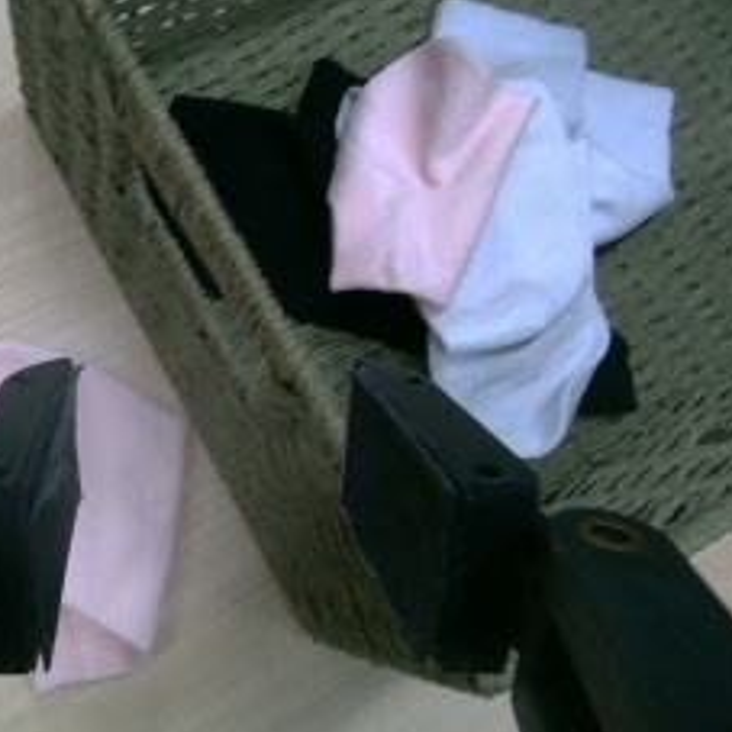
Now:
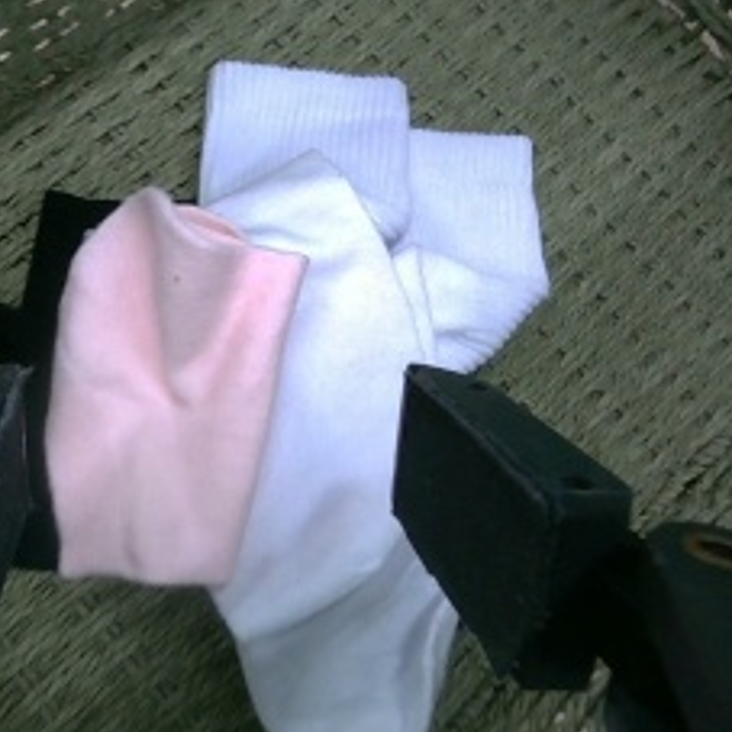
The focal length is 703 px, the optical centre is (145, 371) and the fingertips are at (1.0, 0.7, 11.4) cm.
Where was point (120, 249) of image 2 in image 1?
[404, 79]
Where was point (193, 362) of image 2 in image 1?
[448, 156]
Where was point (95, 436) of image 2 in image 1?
[369, 197]
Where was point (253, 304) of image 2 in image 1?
[496, 124]
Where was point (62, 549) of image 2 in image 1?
[335, 268]
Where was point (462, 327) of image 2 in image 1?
[613, 201]
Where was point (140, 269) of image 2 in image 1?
[416, 93]
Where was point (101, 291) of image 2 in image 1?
[385, 106]
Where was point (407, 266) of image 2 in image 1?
[581, 148]
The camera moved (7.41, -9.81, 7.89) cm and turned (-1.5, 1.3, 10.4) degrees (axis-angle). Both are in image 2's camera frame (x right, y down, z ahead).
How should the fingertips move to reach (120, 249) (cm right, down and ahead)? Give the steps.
Same point in image 1: (404, 79)
Lens distortion: small
With the camera's turn undone = (404, 79) rotated by (1.5, -1.3, -10.4) degrees = (330, 19)
Shift in y = 19 - 249 = -230 px
Pixels from centre = 19 - 371 = -352 px
Depth = (focal length * move down - pixels from centre * move ahead) / shift = (703 * (-9.81) - (-352) * 7.89) / (-230) = (-6896.43 - (-2777.28)) / (-230) = -4119.15 / (-230) = 17.9 cm
Right of the camera = (x - centre x) * depth / focal length = (120 - 145) * 17.9 / 703 = -0.6 cm
Down from the camera = (y - centre y) * depth / focal length = (249 - 371) * 17.9 / 703 = -3.1 cm
From the fingertips = (right, down, depth) - fingertips = (-0.6, -3.1, 17.9) - (1.0, 0.7, 11.4) = (-1.6, -3.8, 6.5) cm
Is that point where the fingertips would close? no
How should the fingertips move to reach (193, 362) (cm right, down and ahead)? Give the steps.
Same point in image 1: (448, 156)
Lens distortion: small
With the camera's turn undone = (448, 156) rotated by (1.5, -1.3, -10.4) degrees = (387, 88)
Shift in y = 88 - 362 = -274 px
Pixels from centre = 88 - 371 = -283 px
Depth = (focal length * move down - pixels from centre * move ahead) / shift = (703 * (-9.81) - (-283) * 7.89) / (-274) = (-6896.43 - (-2232.87)) / (-274) = -4663.56 / (-274) = 17.0 cm
Right of the camera = (x - centre x) * depth / focal length = (193 - 145) * 17.0 / 703 = 1.2 cm
Down from the camera = (y - centre y) * depth / focal length = (362 - 371) * 17.0 / 703 = -0.2 cm
From the fingertips = (right, down, depth) - fingertips = (1.2, -0.2, 17.0) - (1.0, 0.7, 11.4) = (0.2, -0.9, 5.6) cm
Is that point where the fingertips would close? no
